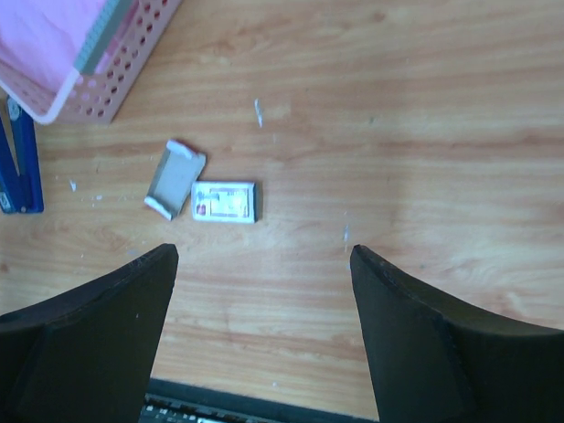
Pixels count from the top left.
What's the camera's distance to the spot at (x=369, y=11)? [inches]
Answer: ~12.1 in
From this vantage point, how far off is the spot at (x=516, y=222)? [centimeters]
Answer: ~28.8 cm
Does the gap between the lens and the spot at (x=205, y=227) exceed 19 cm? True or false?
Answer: true
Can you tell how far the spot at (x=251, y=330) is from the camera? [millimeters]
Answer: ~370 mm
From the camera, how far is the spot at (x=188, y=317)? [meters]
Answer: ~0.392 m
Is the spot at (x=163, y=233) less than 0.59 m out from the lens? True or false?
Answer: true
